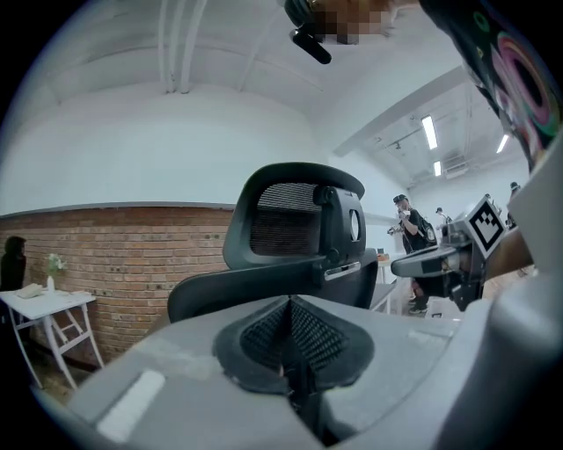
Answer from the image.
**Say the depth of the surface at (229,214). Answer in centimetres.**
101.1cm

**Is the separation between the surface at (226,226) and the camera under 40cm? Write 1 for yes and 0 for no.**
0

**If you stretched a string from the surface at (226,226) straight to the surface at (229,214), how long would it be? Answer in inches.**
4.0in

